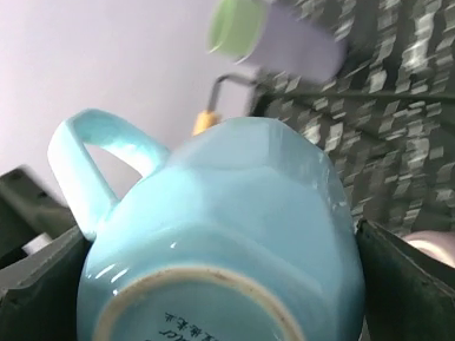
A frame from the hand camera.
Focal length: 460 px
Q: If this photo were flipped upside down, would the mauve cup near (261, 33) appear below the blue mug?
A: yes
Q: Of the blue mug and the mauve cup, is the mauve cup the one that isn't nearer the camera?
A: yes
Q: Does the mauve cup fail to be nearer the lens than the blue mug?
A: yes
